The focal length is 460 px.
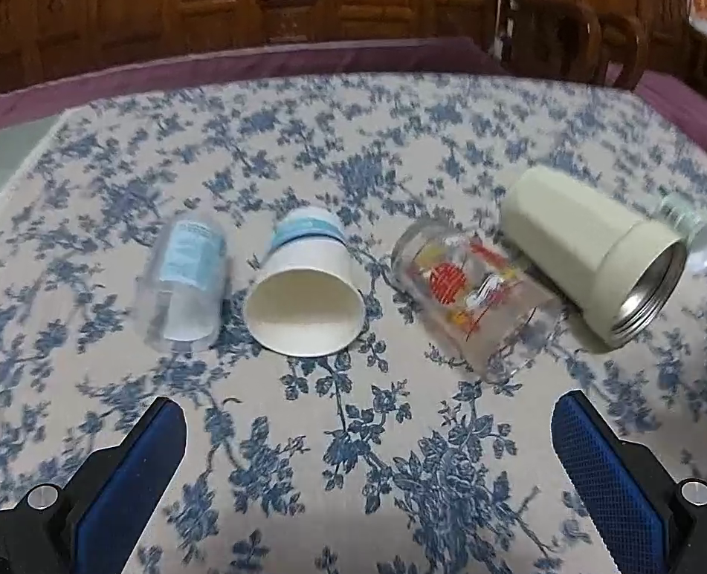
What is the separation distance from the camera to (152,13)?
1.047m

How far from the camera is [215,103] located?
566mm

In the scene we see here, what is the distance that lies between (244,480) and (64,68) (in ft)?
4.659

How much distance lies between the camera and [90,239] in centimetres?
36.4

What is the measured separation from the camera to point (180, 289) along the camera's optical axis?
25.8cm

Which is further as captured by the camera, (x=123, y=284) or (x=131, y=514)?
(x=123, y=284)

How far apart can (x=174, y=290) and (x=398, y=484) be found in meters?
0.169

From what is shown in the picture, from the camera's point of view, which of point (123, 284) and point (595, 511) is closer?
point (595, 511)

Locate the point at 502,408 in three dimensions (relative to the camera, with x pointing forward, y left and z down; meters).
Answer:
(0.260, -0.090, 0.074)

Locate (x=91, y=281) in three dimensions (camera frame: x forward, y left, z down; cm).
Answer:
(32.8, 21.4, -0.3)

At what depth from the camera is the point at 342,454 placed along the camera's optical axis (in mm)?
240

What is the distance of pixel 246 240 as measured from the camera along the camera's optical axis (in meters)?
0.362

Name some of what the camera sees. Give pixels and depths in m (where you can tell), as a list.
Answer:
- blue floral tablecloth [372,509]: 0.217 m
- cream steel-lined cup [589,254]: 0.267 m
- small clear cup [693,235]
- white paper cup [307,304]: 0.267 m
- clear plastic cup [183,281]
- printed glass [473,304]

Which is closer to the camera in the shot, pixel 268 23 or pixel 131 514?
pixel 131 514

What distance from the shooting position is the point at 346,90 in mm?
592

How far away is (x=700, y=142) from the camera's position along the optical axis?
2.696 ft

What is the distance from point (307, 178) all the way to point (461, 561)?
1.156ft

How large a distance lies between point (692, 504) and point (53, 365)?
1.132 feet
